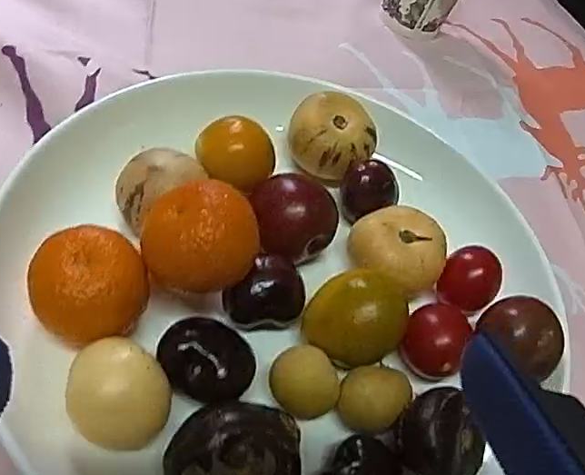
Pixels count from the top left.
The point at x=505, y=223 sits 27.5cm from the camera.
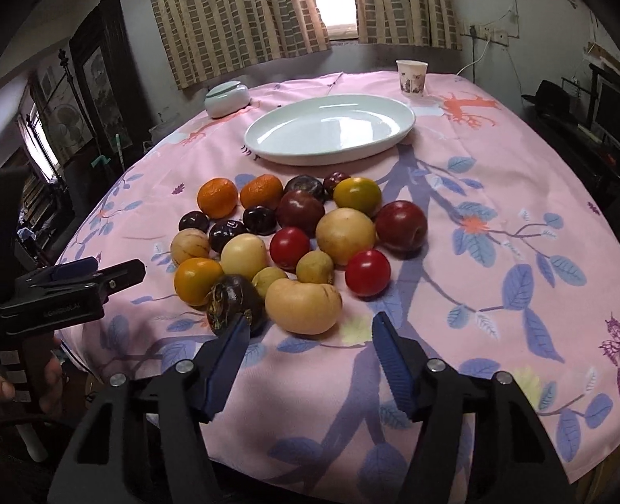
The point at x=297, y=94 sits 57.5cm from the camera.
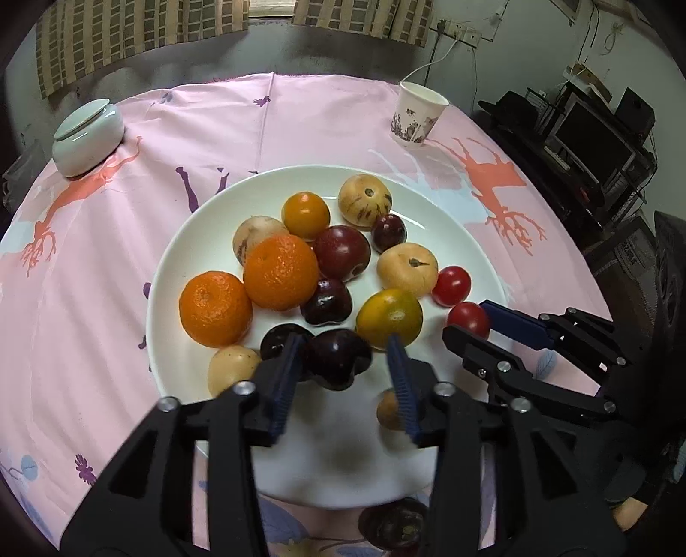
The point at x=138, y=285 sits 16.5cm from the camera.
